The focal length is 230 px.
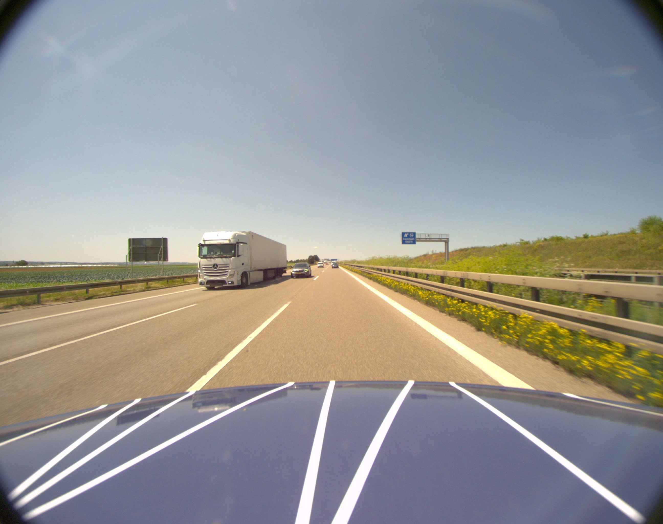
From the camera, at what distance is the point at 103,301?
11.8 m

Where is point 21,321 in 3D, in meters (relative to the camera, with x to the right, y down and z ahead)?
(-10.38, 1.89, 7.76)

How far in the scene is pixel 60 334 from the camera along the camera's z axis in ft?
20.1

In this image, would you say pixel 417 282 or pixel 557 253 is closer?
pixel 417 282

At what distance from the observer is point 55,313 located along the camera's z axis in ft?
29.9

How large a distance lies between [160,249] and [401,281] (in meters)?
19.5

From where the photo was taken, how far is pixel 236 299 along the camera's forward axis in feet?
36.9

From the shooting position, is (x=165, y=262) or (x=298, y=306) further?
(x=165, y=262)

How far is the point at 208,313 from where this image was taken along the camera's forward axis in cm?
824

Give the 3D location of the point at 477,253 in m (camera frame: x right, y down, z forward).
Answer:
(32.47, -2.49, 52.30)

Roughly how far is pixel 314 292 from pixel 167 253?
14.6 m

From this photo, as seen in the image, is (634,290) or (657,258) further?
(657,258)

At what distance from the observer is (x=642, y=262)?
71.9ft

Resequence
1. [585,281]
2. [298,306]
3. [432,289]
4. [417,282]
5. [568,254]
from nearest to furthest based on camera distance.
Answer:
1. [585,281]
2. [432,289]
3. [298,306]
4. [417,282]
5. [568,254]

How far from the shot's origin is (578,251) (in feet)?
97.4

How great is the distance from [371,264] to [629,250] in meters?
26.9

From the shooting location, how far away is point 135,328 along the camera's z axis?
646cm

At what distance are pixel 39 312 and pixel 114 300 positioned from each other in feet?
8.97

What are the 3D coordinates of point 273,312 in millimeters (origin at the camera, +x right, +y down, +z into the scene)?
(-2037, 1638, 7964)

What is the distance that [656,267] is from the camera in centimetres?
2046

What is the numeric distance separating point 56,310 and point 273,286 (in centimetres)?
1014

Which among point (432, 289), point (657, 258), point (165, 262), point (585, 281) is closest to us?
point (585, 281)

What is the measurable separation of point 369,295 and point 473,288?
5.13 meters
